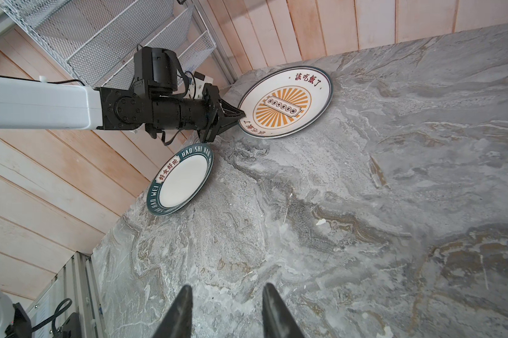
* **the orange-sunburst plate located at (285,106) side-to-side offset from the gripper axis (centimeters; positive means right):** +13
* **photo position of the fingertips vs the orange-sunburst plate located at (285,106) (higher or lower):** lower
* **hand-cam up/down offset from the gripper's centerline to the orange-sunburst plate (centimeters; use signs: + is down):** -1
